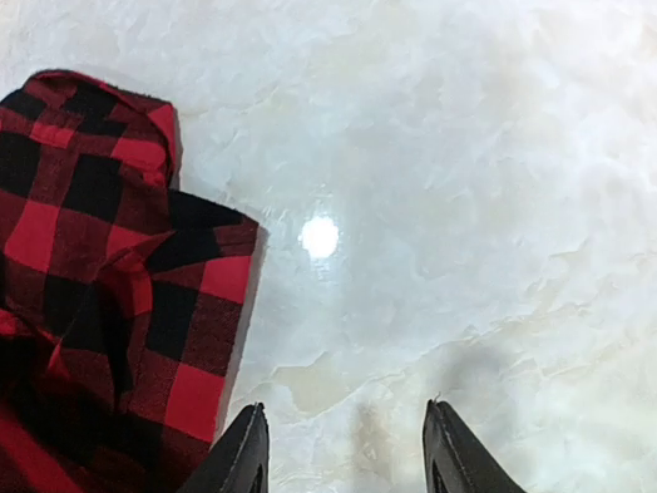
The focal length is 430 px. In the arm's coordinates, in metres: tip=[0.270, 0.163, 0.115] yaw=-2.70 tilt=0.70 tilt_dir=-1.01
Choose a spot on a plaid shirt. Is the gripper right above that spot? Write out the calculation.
Plaid shirt: at (92, 281)
Where the gripper would land: (368, 369)
Error right in the picture ≈ -0.136 m
Error up in the picture ≈ 0.041 m
Picture right, in the arm's axes = (cos(yaw), sin(yaw)) = (cos(-2.70), sin(-2.70)) = (-0.904, -0.427)
Picture up, in the arm's axes = (-sin(yaw), cos(yaw)) = (0.427, -0.904)
Move = error right × picture right + error up × picture up = -0.136 × (-0.904, -0.427) + 0.041 × (0.427, -0.904) = (0.140, 0.021) m
New position = tip + move = (0.270, 0.163) + (0.140, 0.021) = (0.410, 0.184) m
Length of the move = √(0.140² + 0.021²) = 0.142 m
Lined up (within 0.02 m)? 0.142 ≥ 0.02, so no
